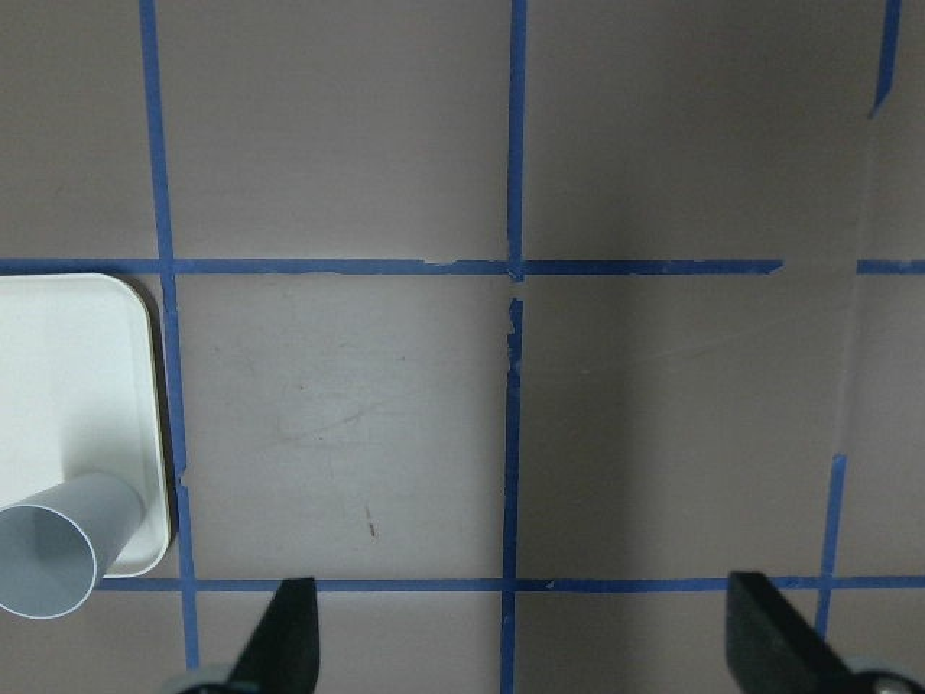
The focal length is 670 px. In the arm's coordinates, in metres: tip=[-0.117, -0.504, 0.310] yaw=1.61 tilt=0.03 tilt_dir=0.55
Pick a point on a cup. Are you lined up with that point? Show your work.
Cup: pixel (68, 555)
Spot straight below the gripper: (481, 368)
Offset right in the image: about -0.288 m
Offset up in the image: about -0.118 m
Image right, in the arm's axes = (cos(yaw), sin(yaw)) = (cos(1.61), sin(1.61)) = (-0.039, 0.999)
Image up, in the arm's axes = (-sin(yaw), cos(yaw)) = (-0.999, -0.039)
Move = offset right * image right + offset up * image up = -0.288 * (-0.039, 0.999) + (-0.118) * (-0.999, -0.039) = (0.129, -0.283) m
Goal = tip + move = (-0.117, -0.504) + (0.129, -0.283) = (0.012, -0.787) m
Length of the move = sqrt(0.129^2 + (-0.283)^2) = 0.311 m
Lined up (within 0.02 m)? 0.311 >= 0.02, so no
